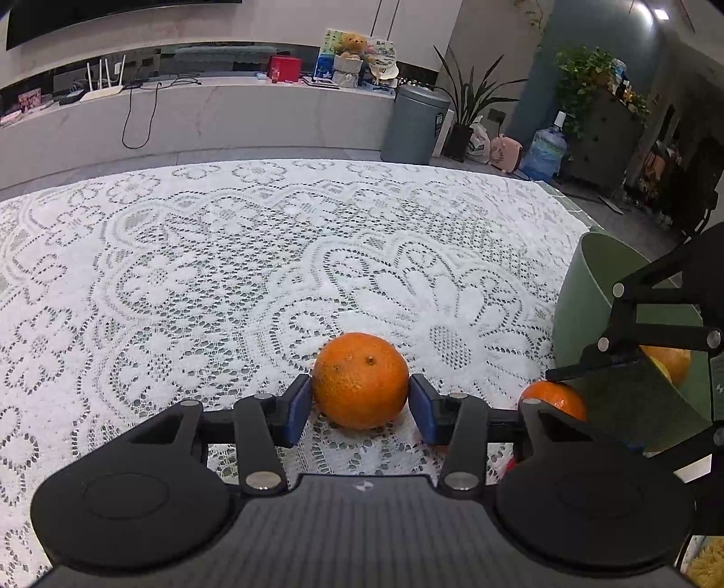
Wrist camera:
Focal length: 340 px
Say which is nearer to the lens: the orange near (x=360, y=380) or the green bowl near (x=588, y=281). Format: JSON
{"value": "orange"}
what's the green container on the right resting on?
it's resting on the table with the white lace cloth.
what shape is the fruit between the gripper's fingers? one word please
round
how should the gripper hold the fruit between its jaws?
gently, without squashing it
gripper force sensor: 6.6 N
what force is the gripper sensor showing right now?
the gripper force sensor reads 6.6 N.
